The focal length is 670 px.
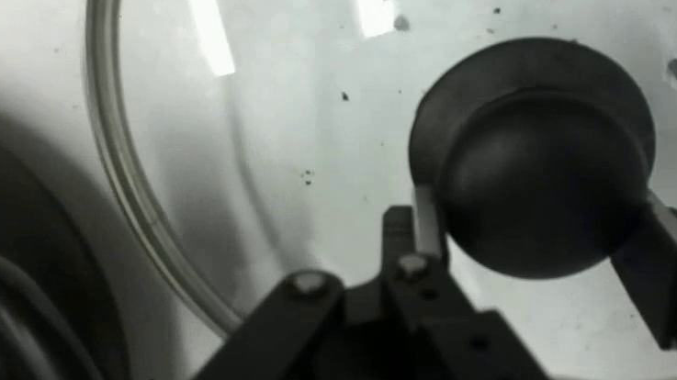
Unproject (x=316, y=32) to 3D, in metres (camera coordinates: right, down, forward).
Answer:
(-0.008, -0.059, 0.251)

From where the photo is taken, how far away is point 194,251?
11.93 inches

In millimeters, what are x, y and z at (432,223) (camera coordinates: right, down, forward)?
(20, 7, 145)

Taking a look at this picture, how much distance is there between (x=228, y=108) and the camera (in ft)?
0.90

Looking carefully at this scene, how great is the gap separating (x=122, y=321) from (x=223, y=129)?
0.372ft

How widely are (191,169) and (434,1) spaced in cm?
12.6

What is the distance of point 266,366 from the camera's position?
100 millimetres

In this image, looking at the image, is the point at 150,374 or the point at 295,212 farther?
the point at 150,374

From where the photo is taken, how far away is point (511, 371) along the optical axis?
0.09 metres

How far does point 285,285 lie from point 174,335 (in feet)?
0.71

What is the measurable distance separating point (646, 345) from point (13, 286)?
20.7 cm

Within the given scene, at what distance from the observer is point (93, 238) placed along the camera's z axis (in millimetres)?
320

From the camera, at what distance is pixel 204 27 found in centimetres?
26.7

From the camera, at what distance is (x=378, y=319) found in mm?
119

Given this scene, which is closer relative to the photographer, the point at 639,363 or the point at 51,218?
the point at 639,363

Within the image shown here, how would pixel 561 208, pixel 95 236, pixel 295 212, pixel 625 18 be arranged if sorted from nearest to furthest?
pixel 561 208, pixel 625 18, pixel 295 212, pixel 95 236

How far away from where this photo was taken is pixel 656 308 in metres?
0.14

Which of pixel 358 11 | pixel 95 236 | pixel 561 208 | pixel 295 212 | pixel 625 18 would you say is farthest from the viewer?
pixel 95 236

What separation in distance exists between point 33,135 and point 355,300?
0.24 m

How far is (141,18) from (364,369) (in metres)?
0.20

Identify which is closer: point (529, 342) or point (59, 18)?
point (529, 342)

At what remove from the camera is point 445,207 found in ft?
0.52

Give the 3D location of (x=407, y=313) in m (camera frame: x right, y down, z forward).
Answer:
(0.012, 0.021, 0.113)
